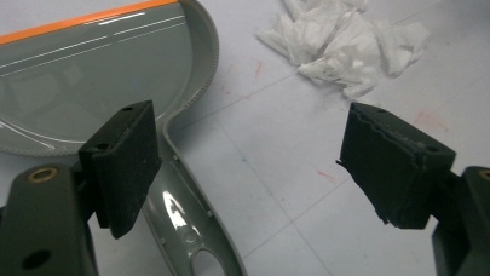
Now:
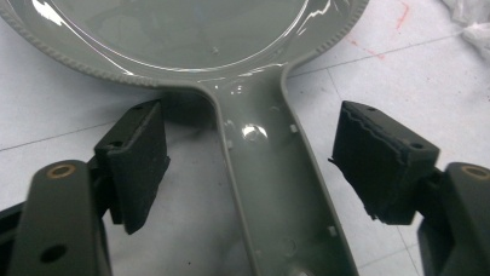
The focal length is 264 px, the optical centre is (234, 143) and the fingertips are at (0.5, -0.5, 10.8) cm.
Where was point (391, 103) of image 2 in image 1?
[262, 127]
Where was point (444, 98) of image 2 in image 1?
[296, 115]
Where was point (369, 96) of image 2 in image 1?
[245, 125]
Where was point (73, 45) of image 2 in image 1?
[13, 139]
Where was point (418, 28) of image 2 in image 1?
[269, 74]
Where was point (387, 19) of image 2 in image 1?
[248, 73]
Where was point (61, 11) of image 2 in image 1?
[3, 121]
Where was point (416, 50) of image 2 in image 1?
[272, 88]
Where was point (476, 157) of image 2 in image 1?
[325, 148]
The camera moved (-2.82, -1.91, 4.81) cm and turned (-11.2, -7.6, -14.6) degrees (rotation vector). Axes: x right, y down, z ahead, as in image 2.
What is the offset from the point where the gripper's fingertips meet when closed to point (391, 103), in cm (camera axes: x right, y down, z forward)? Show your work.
In image 1: (262, 127)
Lens distortion: small
Without the rotation = (262, 127) rotated by (11.2, 7.6, 14.6) degrees = (309, 86)
Parallax in x = 309 - 391 = -82 px
Pixels from centre = 309 - 234 = 75 px
Depth = (focal length * move right - pixels from centre * move ahead) / parallax = (264 * (-2.82) - 75 * 4.81) / (-82) = (-744.48 - 360.75) / (-82) = -1105.23 / (-82) = 13.5 cm
Right of the camera = (x - centre x) * depth / focal length = (391 - 234) * 13.5 / 264 = 8.0 cm
Down from the camera = (y - centre y) * depth / focal length = (103 - 143) * 13.5 / 264 = -2.0 cm
From the fingertips = (right, down, depth) - fingertips = (8.0, -2.0, 13.5) - (0.5, -0.5, 10.8) = (7.5, -1.5, 2.7) cm
Between the fingers? no
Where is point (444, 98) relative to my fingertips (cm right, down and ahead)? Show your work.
In image 1: (296, 115)
Lens distortion: small
Without the rotation = (296, 115) rotated by (11.2, 7.6, 14.6) degrees = (350, 82)
Parallax in x = 350 - 444 = -94 px
Pixels from centre = 350 - 234 = 116 px
Depth = (focal length * move right - pixels from centre * move ahead) / parallax = (264 * (-2.82) - 116 * 4.81) / (-94) = (-744.48 - 557.96) / (-94) = -1302.44 / (-94) = 13.9 cm
Right of the camera = (x - centre x) * depth / focal length = (444 - 234) * 13.9 / 264 = 11.1 cm
Down from the camera = (y - centre y) * depth / focal length = (98 - 143) * 13.9 / 264 = -2.4 cm
From the fingertips = (right, down, depth) - fingertips = (11.1, -2.4, 13.9) - (0.5, -0.5, 10.8) = (10.6, -1.9, 3.1) cm
Between the fingers? no
